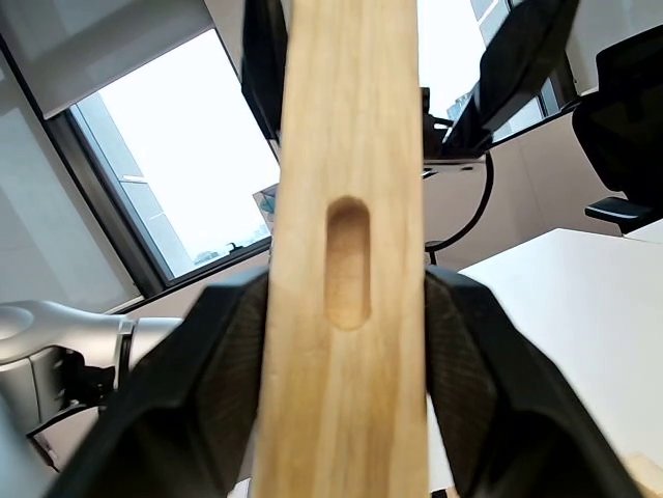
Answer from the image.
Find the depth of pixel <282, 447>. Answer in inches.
2.8in.

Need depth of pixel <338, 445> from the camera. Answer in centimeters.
7.1cm.

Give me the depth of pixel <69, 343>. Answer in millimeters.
246mm.

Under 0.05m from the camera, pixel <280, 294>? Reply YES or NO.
NO.

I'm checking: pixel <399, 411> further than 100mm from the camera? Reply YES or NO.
NO.

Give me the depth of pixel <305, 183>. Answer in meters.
0.082m.

